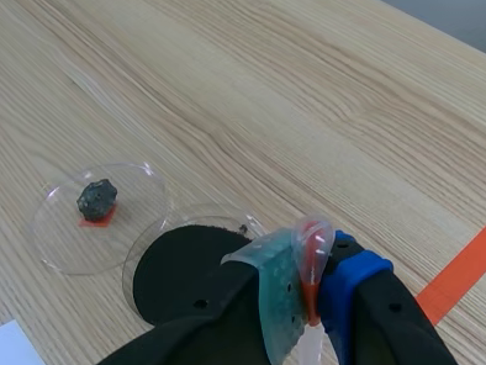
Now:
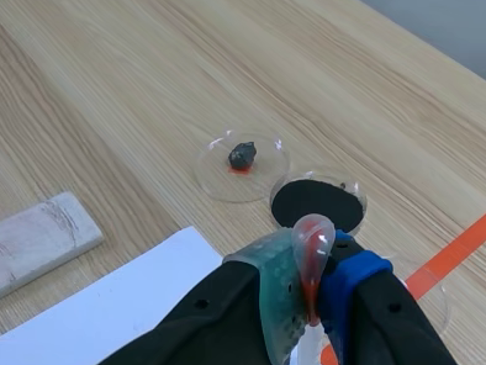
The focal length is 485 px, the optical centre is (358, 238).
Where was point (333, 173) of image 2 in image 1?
[231, 211]
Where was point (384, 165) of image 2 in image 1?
[307, 189]
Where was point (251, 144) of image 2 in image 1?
[103, 184]
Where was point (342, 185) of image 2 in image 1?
[242, 229]
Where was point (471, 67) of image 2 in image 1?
[469, 25]
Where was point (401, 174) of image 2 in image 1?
[332, 200]
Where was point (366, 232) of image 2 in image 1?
hidden
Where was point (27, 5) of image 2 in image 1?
out of view
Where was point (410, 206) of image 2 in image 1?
hidden
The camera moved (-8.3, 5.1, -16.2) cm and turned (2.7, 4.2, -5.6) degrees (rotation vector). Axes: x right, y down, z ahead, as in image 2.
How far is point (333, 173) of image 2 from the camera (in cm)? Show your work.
Match in image 1: (231, 211)
Lens distortion: small
Corrected for the turn = (231, 211) rotated by (-2.7, -4.2, 5.6) degrees = (195, 219)
Shift in x = 195 - 333 = -138 px
Pixels from centre = 195 - 358 = -163 px
Depth = (focal length * move right - pixels from centre * move ahead) / shift = (485 * (-8.3) - (-163) * (-16.2)) / (-138) = (-4025.5 - 2640.6) / (-138) = -6666.1 / (-138) = 48.3 cm
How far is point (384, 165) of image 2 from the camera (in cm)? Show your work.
Match in image 1: (307, 189)
Lens distortion: small
Corrected for the turn = (307, 189) rotated by (-2.7, -4.2, 5.6) degrees = (275, 205)
Shift in x = 275 - 384 = -109 px
Pixels from centre = 275 - 358 = -83 px
Depth = (focal length * move right - pixels from centre * move ahead) / shift = (485 * (-8.3) - (-83) * (-16.2)) / (-109) = (-4025.5 - 1344.6) / (-109) = -5370.1 / (-109) = 49.3 cm
